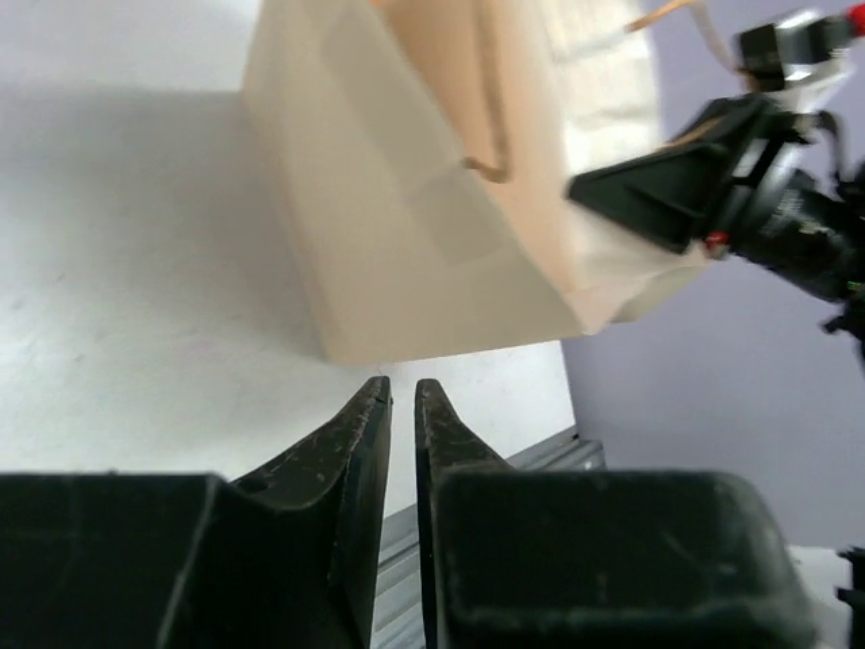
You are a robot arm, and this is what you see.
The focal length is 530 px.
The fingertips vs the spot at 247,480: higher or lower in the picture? Higher.
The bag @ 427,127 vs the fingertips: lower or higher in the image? Higher.
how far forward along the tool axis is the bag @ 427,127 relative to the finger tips Approx. 152 mm.
